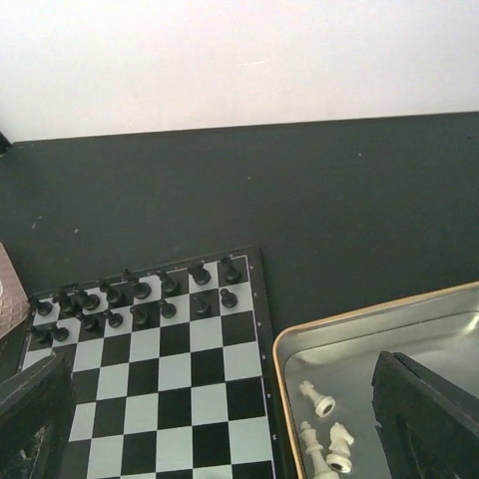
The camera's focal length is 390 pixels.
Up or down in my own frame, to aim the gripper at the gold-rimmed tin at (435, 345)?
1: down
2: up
1

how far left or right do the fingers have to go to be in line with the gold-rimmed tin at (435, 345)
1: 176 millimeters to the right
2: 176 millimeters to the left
1

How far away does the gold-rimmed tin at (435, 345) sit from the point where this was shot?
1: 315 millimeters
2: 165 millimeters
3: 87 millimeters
1

